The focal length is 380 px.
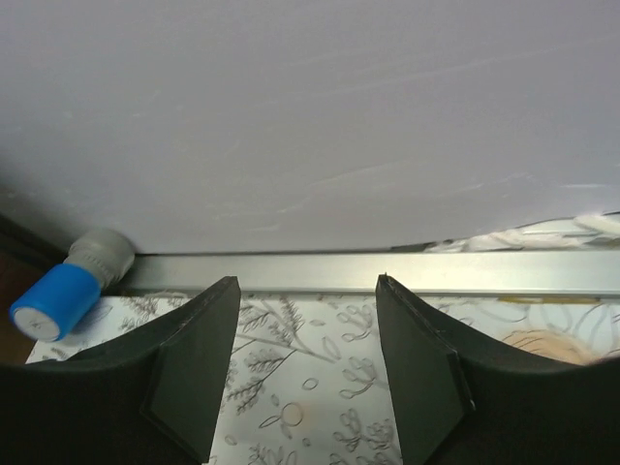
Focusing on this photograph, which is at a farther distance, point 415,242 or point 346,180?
point 415,242

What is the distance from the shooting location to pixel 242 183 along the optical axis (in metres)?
0.177

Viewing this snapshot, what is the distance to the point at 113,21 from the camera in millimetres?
123

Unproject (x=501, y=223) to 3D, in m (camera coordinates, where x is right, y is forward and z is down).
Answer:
(0.092, 0.183, -0.007)

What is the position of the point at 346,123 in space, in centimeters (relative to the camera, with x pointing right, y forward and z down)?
(1.4, 14.5, -4.3)

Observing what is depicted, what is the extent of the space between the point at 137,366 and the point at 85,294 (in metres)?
0.159

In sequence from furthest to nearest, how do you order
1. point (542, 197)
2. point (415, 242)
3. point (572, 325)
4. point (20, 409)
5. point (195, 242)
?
point (195, 242) → point (415, 242) → point (542, 197) → point (572, 325) → point (20, 409)

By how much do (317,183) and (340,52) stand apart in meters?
0.060

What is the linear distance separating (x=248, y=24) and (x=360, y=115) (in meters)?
0.050

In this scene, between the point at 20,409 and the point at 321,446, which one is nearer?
the point at 20,409

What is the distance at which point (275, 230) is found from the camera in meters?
0.201

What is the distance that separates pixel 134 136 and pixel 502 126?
149 mm

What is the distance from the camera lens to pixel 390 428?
0.143 metres

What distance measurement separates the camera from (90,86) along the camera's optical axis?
0.144 m

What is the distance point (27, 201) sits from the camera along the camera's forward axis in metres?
0.210

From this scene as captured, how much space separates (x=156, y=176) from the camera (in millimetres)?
181

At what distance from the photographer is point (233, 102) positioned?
0.143m
